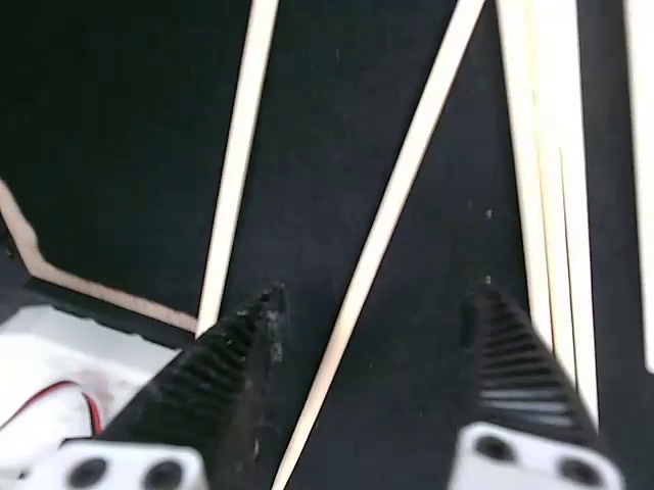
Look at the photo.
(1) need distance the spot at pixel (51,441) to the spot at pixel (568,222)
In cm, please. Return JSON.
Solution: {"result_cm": 17.5}
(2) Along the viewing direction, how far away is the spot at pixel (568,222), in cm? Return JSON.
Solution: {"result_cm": 13.5}
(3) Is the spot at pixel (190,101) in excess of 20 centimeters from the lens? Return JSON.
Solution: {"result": false}
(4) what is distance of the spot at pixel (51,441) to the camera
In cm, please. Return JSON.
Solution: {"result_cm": 15.1}
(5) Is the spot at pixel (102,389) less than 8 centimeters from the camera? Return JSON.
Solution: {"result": false}
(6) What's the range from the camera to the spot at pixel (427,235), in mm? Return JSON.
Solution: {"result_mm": 139}
